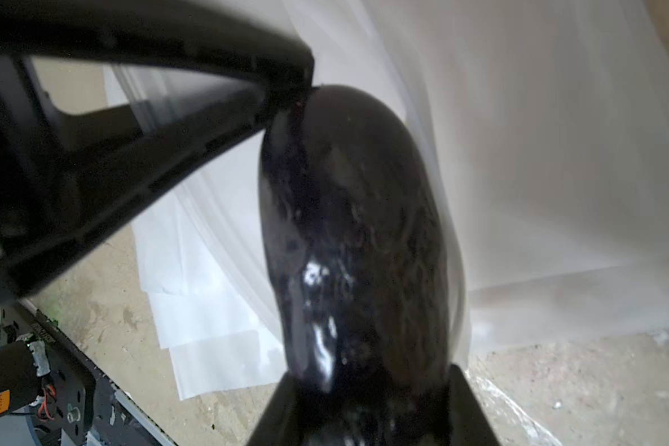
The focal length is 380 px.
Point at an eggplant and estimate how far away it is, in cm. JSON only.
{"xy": [350, 218], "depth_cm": 7.6}
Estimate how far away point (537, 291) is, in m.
0.16
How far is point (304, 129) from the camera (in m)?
0.08
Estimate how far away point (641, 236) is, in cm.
14.4
